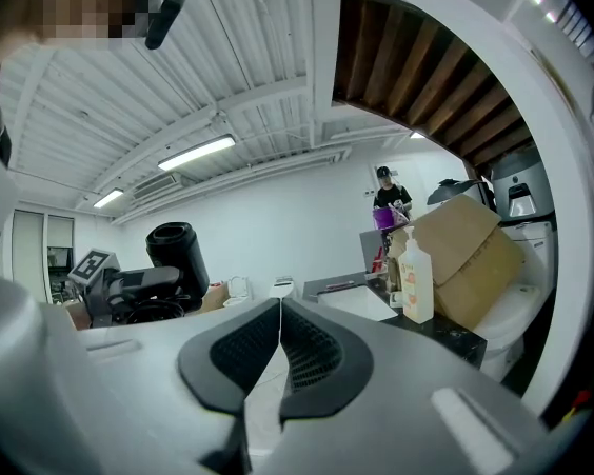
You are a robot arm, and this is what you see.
[INFO] distance camera to the spot at 320,197: 2.91 m
[INFO] dist the dryer located at 176,255 to the spot at 285,254: 2.75 m
[INFO] camera-to-dryer located at 176,255 distance: 0.18 m
[INFO] camera-to-spot at 176,297 distance: 0.17 m
[INFO] farther from lens, the spot at 298,221 or the spot at 304,290: The spot at 298,221
[INFO] closer to camera (the spot at 285,254 vs the spot at 404,304): The spot at 404,304
